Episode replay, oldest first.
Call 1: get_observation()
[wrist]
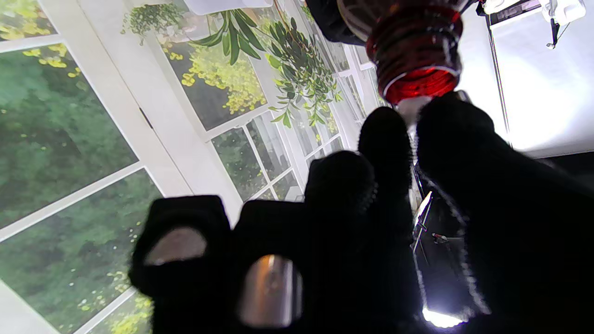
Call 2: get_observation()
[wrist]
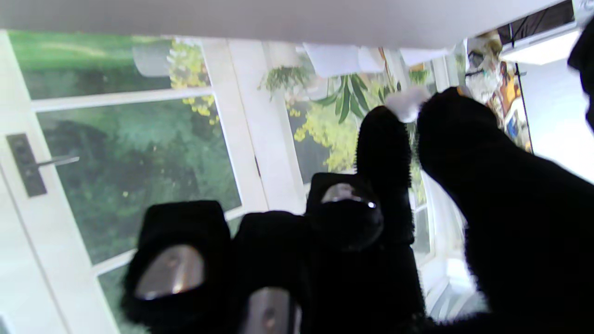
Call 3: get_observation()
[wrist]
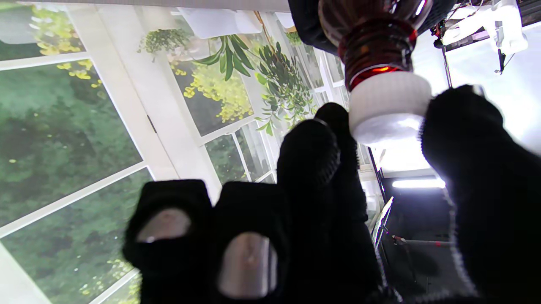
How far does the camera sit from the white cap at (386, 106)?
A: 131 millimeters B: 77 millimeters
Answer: B
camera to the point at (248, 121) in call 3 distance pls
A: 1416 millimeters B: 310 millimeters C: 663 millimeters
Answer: C
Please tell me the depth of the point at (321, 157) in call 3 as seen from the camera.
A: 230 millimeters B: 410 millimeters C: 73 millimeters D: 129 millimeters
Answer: C
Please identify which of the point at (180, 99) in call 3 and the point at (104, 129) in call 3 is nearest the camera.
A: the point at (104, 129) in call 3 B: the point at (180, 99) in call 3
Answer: A
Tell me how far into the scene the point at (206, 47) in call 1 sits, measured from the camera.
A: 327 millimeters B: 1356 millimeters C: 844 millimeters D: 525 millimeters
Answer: D
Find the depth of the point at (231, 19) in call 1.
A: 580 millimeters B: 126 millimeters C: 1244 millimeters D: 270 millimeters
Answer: A
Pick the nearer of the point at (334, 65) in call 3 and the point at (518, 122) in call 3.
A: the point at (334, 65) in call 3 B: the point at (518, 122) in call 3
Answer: A
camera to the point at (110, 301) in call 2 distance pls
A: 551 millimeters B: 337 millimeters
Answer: B
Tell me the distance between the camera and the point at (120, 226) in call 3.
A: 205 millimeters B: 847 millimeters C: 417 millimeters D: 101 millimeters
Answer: C
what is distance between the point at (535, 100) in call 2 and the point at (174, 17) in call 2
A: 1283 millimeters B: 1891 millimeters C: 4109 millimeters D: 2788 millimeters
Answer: D
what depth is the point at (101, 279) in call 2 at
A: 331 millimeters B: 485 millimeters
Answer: A
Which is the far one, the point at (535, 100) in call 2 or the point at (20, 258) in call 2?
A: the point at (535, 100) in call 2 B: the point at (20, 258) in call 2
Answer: A
